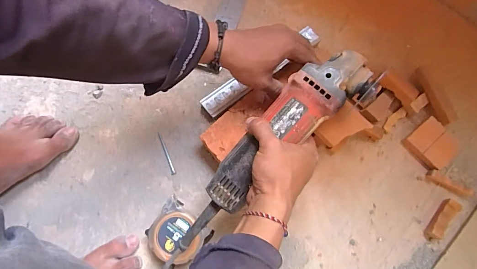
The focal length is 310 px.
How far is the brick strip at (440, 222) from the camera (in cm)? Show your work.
Endpoints: (455, 200), (428, 240)
Real size ≈ 6.9 cm
Size in pixels = √((455 − 428)² + (240 − 200)²) = 48 px
Depth = focal length × real size / size in pixels = 310 × 6.9 / 48 = 44.6 cm
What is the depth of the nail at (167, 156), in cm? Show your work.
Endpoints: (159, 133), (174, 174)
Real size ≈ 7.0 cm
Size in pixels = √((174 − 159)² + (174 − 133)²) = 44 px
Depth = focal length × real size / size in pixels = 310 × 7.0 / 44 = 49.3 cm
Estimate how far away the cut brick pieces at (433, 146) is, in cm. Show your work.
Endpoints: (415, 129), (449, 163)
Real size ≈ 7.5 cm
Size in pixels = √((449 − 415)² + (163 − 129)²) = 48 px
Depth = focal length × real size / size in pixels = 310 × 7.5 / 48 = 48.4 cm
